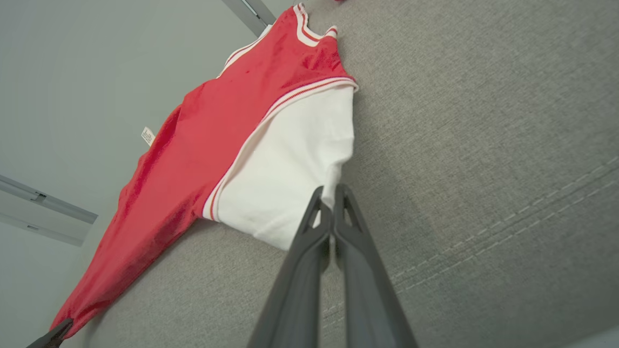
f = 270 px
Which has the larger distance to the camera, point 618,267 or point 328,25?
point 328,25
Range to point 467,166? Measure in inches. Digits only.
4.8
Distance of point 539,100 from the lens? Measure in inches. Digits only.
4.4
